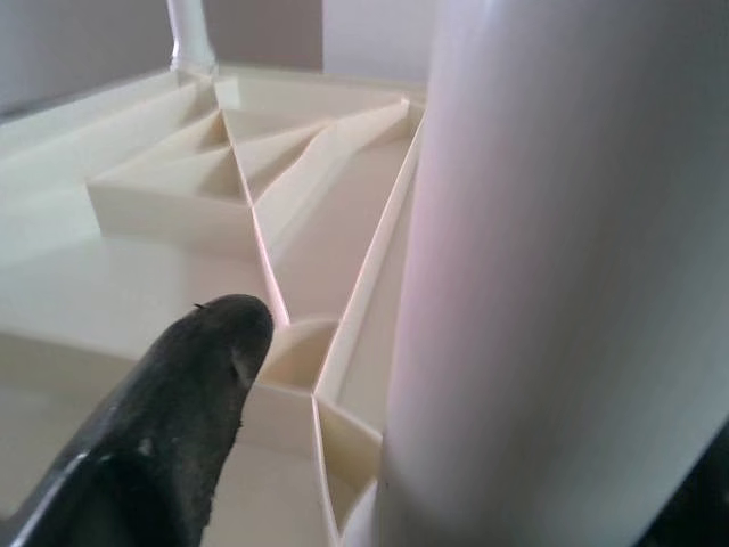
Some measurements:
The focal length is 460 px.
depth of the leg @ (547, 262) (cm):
4.8
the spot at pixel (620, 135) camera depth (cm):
4.1
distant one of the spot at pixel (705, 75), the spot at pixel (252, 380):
spot at pixel (252, 380)
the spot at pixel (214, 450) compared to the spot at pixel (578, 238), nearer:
spot at pixel (578, 238)
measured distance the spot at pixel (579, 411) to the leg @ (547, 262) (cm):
2.0
